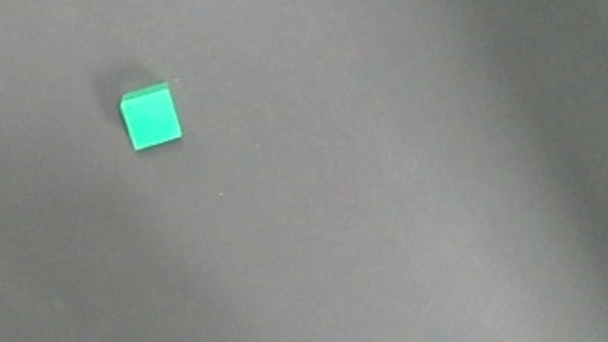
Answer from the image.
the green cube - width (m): 0.039
